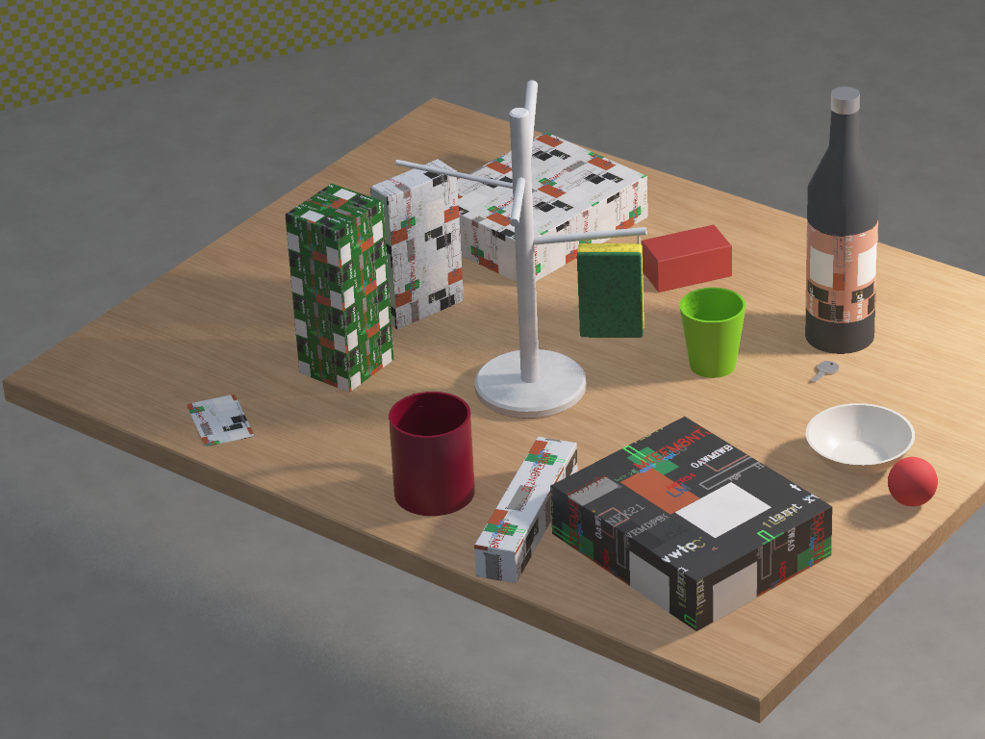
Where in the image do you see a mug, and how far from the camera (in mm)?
(432, 453), 3140 mm

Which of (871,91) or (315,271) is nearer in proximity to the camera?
(315,271)

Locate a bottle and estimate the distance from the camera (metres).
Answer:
(842, 238), 3.322 metres

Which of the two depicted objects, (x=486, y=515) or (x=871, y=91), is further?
(x=871, y=91)

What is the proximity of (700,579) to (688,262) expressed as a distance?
0.628 m

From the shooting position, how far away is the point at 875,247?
3356 mm

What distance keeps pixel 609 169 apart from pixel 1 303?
5.801 feet

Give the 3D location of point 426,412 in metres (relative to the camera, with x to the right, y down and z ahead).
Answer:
(-0.068, 0.044, 3.209)

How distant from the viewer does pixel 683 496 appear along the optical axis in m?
3.088

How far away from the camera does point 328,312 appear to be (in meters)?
3.336

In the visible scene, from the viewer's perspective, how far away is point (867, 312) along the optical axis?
3386 millimetres

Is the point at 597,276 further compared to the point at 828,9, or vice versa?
the point at 828,9

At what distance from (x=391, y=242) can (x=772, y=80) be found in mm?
2370

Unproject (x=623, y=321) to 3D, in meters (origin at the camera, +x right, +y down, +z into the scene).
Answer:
(0.138, -0.050, 3.287)

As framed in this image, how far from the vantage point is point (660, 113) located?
558.7 centimetres

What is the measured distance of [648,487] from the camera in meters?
3.104

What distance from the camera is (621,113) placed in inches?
220.18

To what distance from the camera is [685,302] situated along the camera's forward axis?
11.046 feet

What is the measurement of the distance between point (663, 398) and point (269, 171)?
87.85 inches
